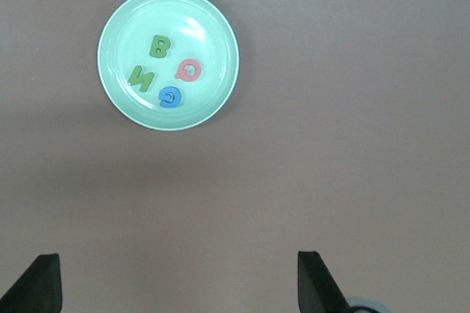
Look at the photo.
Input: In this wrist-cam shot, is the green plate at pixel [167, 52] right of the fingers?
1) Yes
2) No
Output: 2
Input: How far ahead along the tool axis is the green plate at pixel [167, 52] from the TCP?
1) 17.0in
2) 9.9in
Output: 1
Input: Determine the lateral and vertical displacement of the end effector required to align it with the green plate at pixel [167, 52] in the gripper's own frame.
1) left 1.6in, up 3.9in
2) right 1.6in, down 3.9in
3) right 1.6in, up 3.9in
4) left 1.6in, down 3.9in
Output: 1
